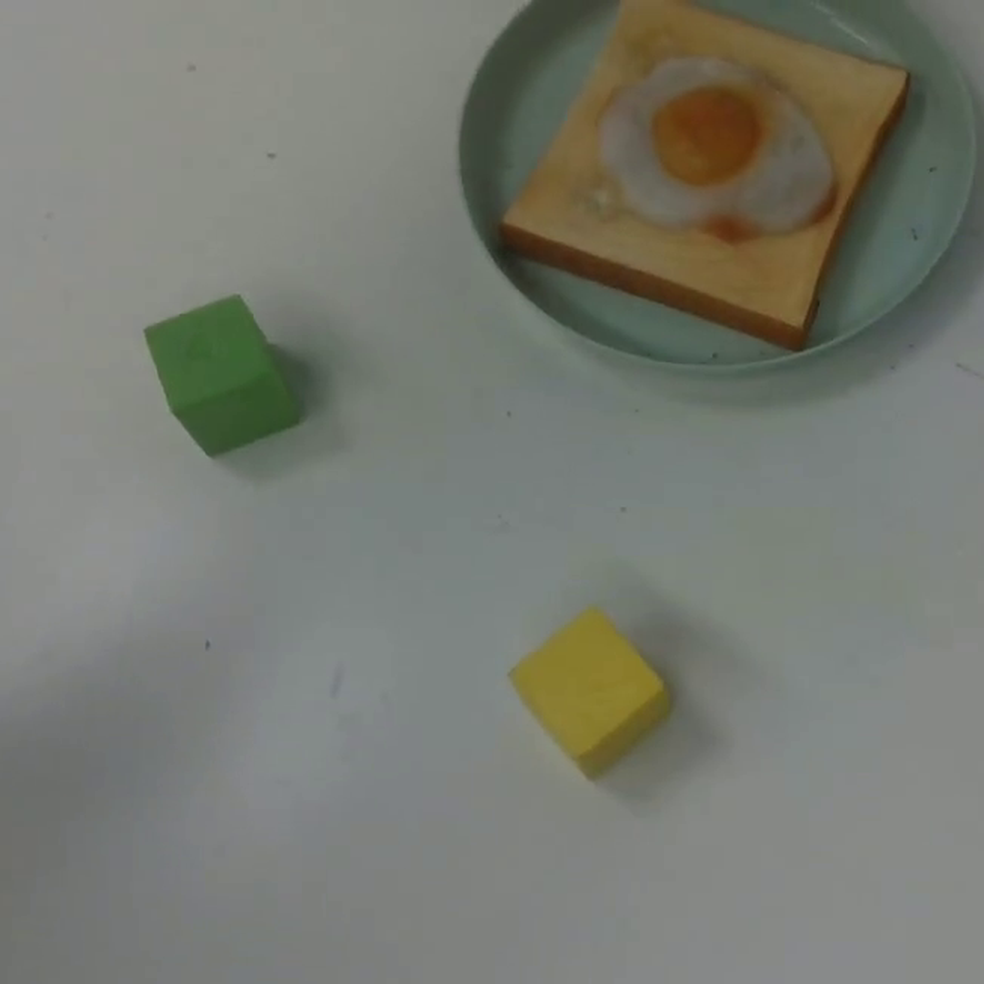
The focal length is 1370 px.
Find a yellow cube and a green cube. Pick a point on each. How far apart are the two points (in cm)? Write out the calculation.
Yellow cube: at (590, 690), depth ~ 42.9 cm
Green cube: at (221, 372), depth ~ 46.7 cm
Gap across the image ~ 16.5 cm
Depth gap = 46.7 - 42.9 = 3.8 cm
Total distance = sqrt(gap across the image**2 + depth gap**2) = sqrt(16.5**2 + 3.8**2) = 16.9 cm
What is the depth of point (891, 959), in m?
0.44
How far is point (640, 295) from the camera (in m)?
0.51
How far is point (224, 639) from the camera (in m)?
0.48
